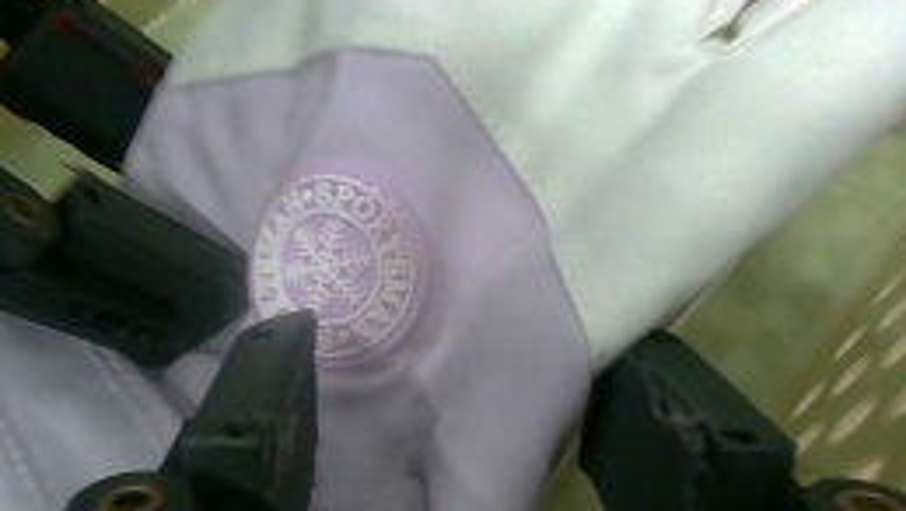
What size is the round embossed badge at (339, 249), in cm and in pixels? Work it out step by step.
True size ~ 2.3 cm
Edge pixels: (339, 176), (339, 362)
Apparent size = 362 - 176 = 186 px
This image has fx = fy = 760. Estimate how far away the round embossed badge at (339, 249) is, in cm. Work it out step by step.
Depth = focal length * true size / apparent size = 760 * 2.3 / 186 = 9.4 cm
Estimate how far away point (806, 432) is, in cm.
12.4
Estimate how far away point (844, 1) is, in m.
0.088
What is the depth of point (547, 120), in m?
0.091
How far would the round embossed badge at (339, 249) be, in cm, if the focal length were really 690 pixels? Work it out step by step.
Depth = focal length * true size / apparent size = 690 * 2.3 / 186 = 8.5 cm
